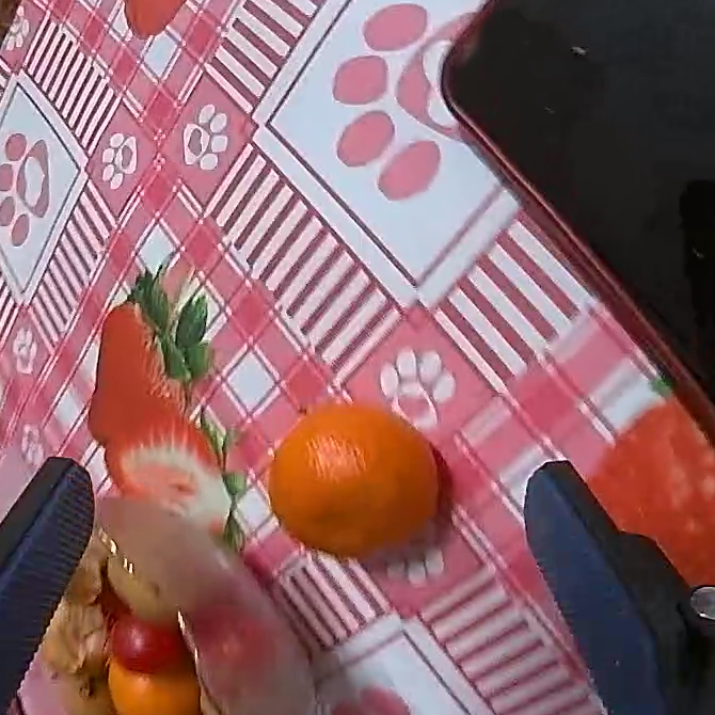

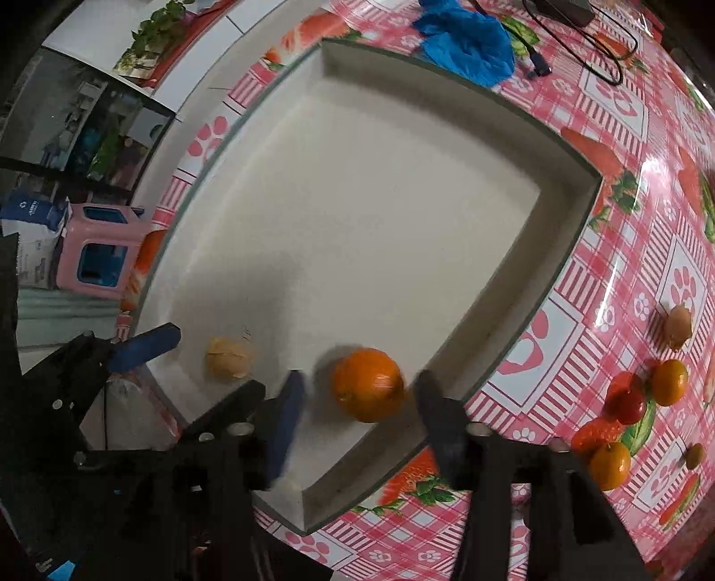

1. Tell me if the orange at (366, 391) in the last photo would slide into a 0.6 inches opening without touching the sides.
no
